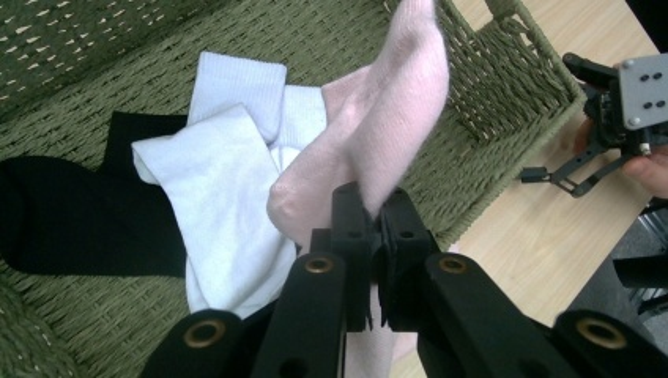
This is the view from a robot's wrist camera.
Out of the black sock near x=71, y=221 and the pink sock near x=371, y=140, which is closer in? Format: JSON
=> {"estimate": "pink sock"}
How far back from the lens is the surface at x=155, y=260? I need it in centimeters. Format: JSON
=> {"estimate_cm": 24.6}
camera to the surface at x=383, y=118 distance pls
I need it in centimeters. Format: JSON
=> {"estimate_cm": 9.2}
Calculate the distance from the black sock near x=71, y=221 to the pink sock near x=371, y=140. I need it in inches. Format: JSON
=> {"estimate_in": 9.2}
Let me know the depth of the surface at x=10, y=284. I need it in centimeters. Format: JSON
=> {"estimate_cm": 22.8}
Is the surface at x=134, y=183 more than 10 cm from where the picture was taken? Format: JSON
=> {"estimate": true}
